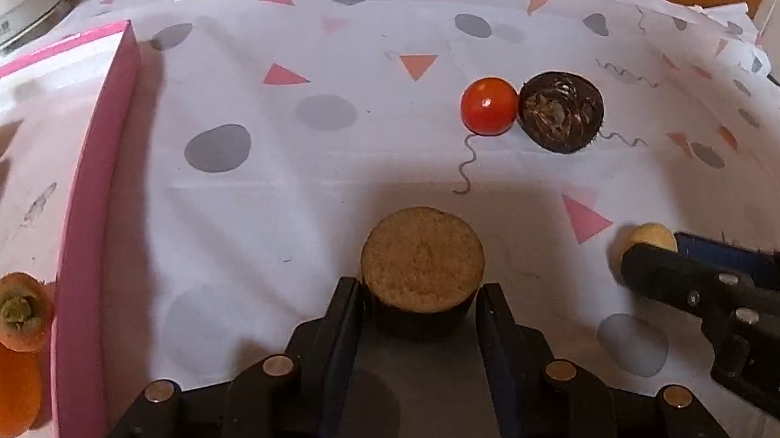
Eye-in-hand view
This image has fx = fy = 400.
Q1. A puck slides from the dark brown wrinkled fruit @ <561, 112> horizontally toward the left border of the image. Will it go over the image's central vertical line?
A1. Yes.

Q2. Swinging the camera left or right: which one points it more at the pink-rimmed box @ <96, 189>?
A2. Left.

